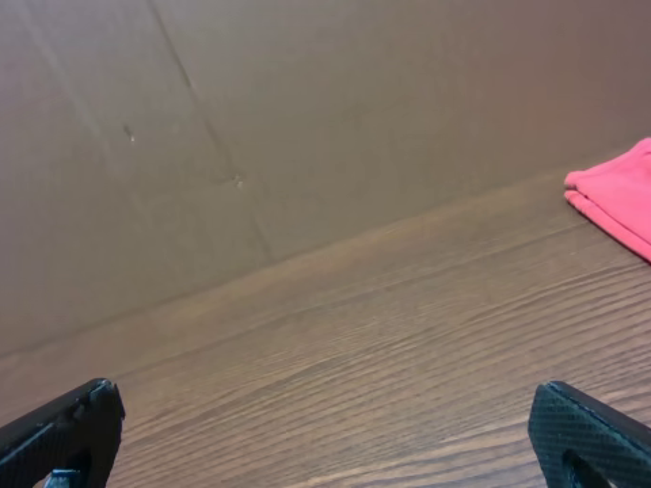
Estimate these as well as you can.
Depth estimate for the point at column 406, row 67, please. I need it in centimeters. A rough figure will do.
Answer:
55 cm
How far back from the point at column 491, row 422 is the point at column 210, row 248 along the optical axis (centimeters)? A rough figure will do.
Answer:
35 cm
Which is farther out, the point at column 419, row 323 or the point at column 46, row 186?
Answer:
the point at column 46, row 186
